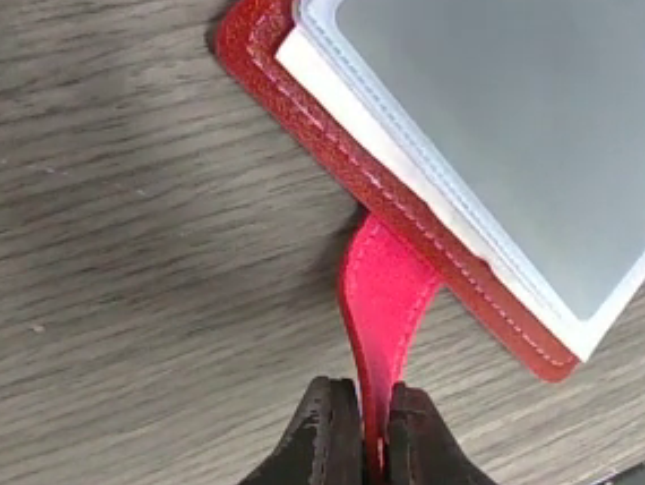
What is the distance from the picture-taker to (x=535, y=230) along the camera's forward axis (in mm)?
169

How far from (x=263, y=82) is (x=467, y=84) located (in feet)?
0.121

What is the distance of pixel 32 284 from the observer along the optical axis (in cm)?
13.9

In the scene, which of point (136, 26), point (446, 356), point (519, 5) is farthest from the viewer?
point (446, 356)

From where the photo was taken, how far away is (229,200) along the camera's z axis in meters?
0.148

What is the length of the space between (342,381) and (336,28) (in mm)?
55

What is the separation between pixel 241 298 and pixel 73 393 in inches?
1.23

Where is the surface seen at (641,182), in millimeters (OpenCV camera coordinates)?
(65, -12, 178)

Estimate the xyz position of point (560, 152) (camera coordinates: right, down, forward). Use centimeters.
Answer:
(4.5, -1.7, 16.7)

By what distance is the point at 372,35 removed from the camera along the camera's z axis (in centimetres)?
14.5

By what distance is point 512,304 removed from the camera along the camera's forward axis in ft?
0.566

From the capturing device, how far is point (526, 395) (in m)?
0.191

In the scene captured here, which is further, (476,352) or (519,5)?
(476,352)

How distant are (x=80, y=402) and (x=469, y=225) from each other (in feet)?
0.244

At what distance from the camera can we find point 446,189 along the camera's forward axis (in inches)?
6.23

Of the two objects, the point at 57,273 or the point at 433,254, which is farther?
the point at 433,254

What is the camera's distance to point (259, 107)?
5.74 inches

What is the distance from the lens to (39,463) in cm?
14.7

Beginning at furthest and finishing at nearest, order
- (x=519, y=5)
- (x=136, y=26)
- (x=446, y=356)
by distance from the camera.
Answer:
(x=446, y=356) → (x=519, y=5) → (x=136, y=26)

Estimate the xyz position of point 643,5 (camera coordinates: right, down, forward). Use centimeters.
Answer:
(6.1, -4.5, 16.6)

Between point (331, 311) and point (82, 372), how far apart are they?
45 millimetres
